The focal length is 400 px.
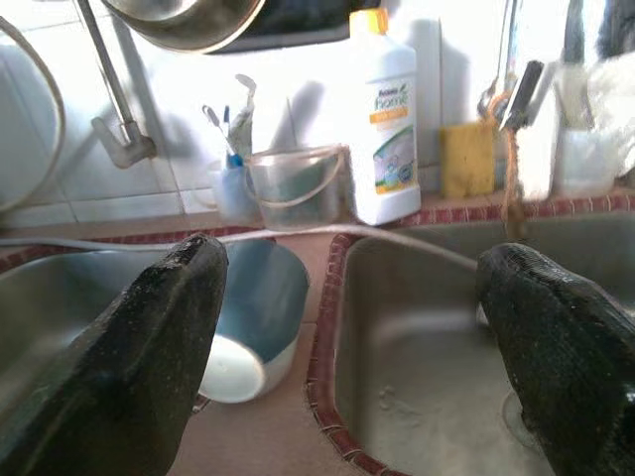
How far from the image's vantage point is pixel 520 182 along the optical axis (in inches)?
18.39

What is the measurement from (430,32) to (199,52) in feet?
0.887

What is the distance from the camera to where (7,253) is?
0.562 metres

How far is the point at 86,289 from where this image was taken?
1.888 feet

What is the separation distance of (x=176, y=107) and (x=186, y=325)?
0.526 meters

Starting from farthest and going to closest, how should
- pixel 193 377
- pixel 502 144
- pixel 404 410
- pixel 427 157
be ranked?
pixel 427 157 → pixel 502 144 → pixel 404 410 → pixel 193 377

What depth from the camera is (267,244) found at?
0.299 metres

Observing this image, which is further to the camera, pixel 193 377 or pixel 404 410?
pixel 404 410

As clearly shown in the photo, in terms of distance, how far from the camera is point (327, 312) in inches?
13.58

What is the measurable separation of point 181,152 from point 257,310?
394mm

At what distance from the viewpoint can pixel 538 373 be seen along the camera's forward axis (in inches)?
2.95

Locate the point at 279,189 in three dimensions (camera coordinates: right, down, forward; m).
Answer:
(-0.044, -0.047, 0.446)

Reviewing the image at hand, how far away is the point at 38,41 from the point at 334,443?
599mm

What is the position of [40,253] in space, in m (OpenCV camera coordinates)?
(-0.398, 0.031, 0.565)

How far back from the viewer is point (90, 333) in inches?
2.36

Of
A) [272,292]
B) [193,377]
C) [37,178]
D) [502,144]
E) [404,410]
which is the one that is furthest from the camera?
[37,178]

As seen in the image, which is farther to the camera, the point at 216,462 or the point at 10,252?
the point at 10,252

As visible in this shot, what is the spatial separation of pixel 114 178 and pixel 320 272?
38.2cm

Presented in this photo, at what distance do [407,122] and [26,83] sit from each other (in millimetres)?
513

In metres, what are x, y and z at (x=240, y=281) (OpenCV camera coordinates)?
(-0.052, 0.033, 0.263)

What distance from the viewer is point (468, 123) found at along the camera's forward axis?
487 mm

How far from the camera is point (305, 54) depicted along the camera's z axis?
490 millimetres

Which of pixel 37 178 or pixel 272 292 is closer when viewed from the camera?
pixel 272 292
